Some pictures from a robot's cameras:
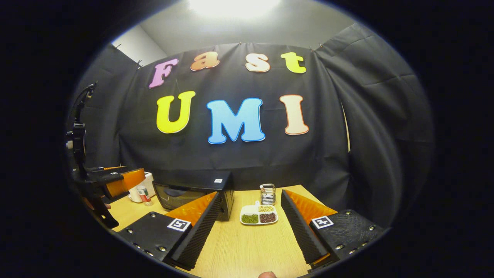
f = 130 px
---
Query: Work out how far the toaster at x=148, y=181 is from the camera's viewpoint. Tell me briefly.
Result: 536 millimeters or so.
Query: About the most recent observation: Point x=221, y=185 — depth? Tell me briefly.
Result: 419 millimeters.
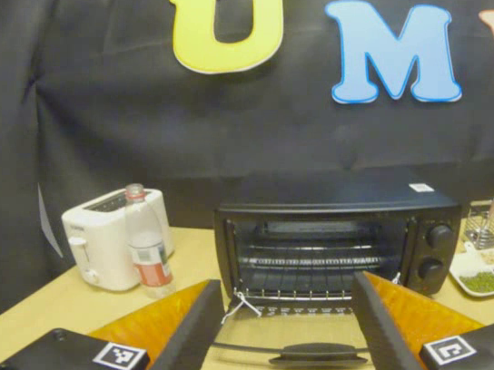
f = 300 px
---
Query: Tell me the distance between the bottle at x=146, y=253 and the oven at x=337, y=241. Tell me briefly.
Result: Just about 361 millimeters.
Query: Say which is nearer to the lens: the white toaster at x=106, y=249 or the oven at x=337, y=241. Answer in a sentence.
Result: The white toaster sits closer.
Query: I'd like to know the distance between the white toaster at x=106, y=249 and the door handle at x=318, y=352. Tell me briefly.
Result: approx 390 millimeters
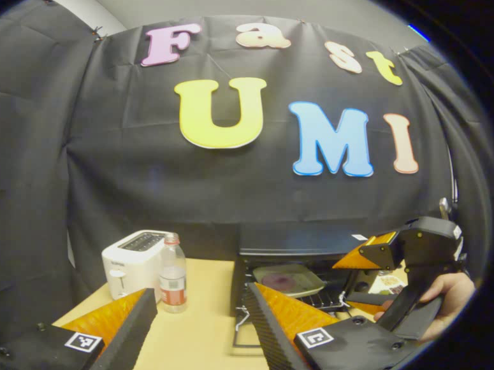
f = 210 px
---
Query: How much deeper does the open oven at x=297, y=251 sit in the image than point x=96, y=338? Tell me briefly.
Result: 344 millimeters more distance.
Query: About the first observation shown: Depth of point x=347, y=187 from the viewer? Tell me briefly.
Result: Roughly 628 millimeters from the viewpoint.
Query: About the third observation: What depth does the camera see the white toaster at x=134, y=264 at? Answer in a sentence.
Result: The white toaster at x=134, y=264 sits about 363 millimeters away.
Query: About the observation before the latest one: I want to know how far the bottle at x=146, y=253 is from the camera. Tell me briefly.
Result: Around 468 millimeters.
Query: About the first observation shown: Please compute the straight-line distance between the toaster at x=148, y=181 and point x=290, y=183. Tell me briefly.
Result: roughly 887 millimeters
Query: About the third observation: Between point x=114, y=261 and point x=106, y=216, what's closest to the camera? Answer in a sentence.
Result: Point x=114, y=261 sits closer.
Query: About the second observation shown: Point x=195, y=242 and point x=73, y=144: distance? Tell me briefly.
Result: About 527 millimeters.
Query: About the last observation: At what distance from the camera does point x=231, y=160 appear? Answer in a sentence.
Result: It's about 721 millimeters away.
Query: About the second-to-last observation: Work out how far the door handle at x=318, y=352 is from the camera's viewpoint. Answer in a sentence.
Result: That's 300 millimeters.
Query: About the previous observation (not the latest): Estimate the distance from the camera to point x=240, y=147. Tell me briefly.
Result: About 733 millimeters.
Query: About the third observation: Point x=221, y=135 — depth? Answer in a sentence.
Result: Point x=221, y=135 sits about 711 millimeters away.
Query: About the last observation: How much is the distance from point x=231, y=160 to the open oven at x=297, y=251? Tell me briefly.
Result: Looks like 445 millimeters.
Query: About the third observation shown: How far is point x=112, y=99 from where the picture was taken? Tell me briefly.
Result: 671 millimeters or so.
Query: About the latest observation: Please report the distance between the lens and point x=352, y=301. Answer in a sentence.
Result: It's 382 millimeters away.
